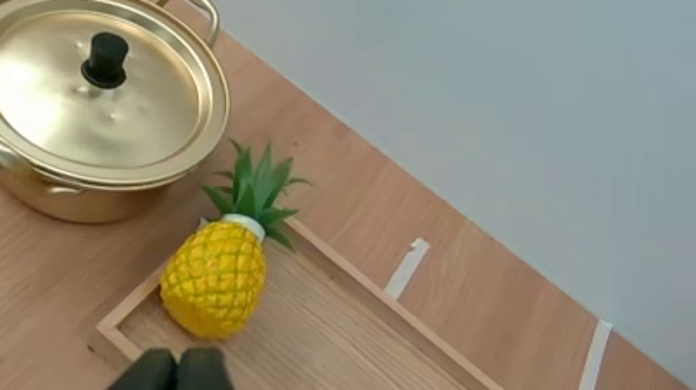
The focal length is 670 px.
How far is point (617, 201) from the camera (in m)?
0.496
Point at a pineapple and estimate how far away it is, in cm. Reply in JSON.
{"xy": [213, 282], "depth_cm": 37.1}
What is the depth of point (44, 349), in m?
0.382
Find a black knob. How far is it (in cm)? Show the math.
Pixel: (102, 69)
Edges: (102, 87), (106, 33)
Apparent span = √((106 - 102)² + (87 - 33)²) = 54 px
True span ≈ 3.3 cm
Distance = focal length · true span / apparent span = 670 · 3.3 / 54 = 40.9 cm
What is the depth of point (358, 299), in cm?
47.0
